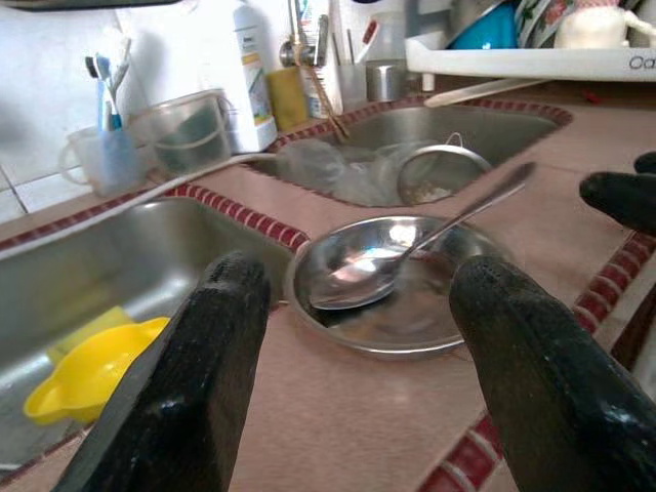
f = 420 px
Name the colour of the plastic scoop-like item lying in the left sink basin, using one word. Yellow
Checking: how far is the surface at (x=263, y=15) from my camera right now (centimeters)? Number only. 64.9
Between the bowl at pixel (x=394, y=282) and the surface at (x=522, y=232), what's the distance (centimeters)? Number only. 12.2
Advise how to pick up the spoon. Grip it by the raised handle and lift gently so the dish beneath it doesn't tip or slide.
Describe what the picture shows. Dark gripper fingers reach toward a shiny metal dish with a spoon in it, on a tiled kitchen counter between two sink basins.
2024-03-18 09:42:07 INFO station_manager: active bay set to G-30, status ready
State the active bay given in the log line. Bay G-30
